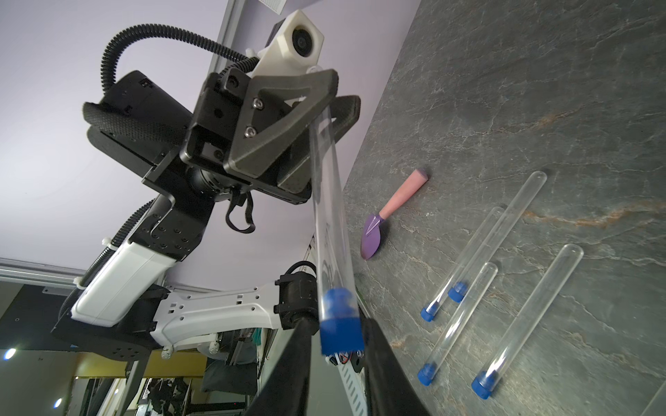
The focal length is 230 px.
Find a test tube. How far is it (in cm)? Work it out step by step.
Position in the image: (567, 259)
Opposite edges: (477, 394), (576, 245)
Size in pixels = sqrt((576 - 477)^2 + (394 - 245)^2) = 179 px
True size ≈ 15.9 cm
Distance from the camera = focal length * true size / size in pixels = 230 * 15.9 / 179 = 20.4 cm
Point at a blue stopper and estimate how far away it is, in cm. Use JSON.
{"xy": [426, 373], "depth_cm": 27.9}
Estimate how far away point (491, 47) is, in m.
0.343
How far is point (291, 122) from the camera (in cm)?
13.0
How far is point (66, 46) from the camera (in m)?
0.452
